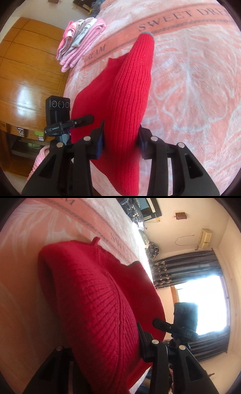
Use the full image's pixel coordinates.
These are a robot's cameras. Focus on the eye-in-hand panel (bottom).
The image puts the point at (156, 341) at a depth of 7.8 centimetres.
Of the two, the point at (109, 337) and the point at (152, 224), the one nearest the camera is the point at (109, 337).
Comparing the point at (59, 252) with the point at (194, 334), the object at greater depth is the point at (194, 334).
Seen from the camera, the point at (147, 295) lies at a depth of 18.8 centimetres.
